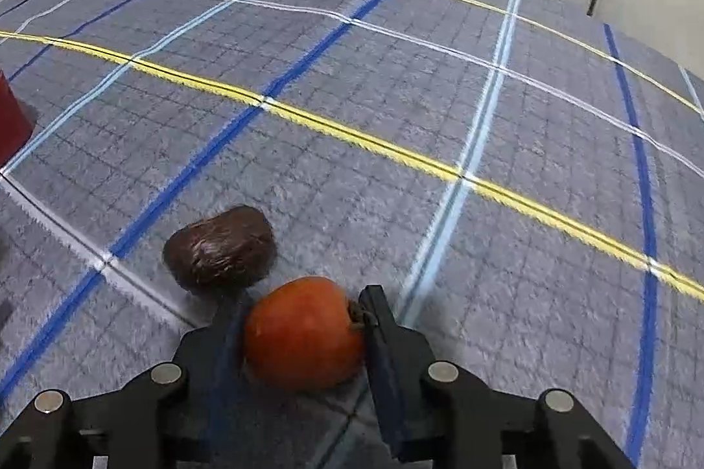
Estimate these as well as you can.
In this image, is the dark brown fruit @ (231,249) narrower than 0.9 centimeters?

no

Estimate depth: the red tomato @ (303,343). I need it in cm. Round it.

9 centimeters

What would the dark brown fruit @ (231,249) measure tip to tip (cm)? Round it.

3 centimeters

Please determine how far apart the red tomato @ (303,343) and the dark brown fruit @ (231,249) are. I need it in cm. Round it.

4 centimeters

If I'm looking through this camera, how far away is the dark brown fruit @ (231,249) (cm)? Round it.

11 centimeters

